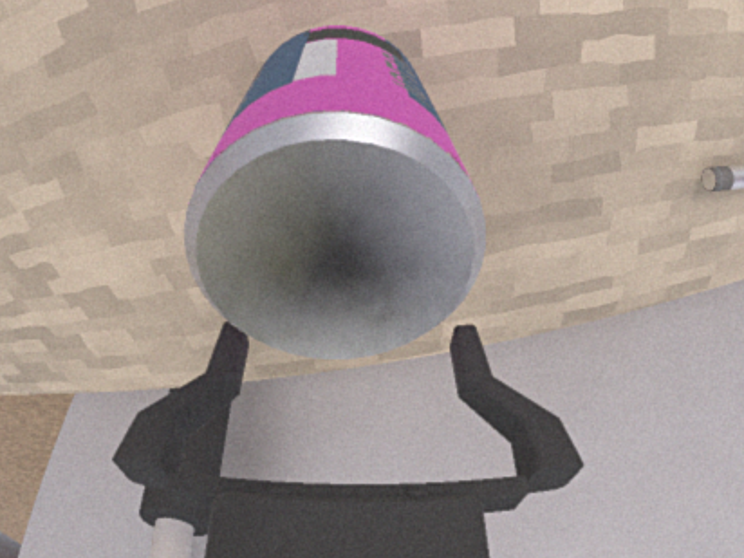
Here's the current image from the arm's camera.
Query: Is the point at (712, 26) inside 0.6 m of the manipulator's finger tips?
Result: yes
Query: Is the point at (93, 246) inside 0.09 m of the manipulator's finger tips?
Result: no
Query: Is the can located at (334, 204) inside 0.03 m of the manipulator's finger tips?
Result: no
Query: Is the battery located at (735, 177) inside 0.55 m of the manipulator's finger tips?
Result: yes
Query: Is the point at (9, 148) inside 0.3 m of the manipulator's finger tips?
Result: yes
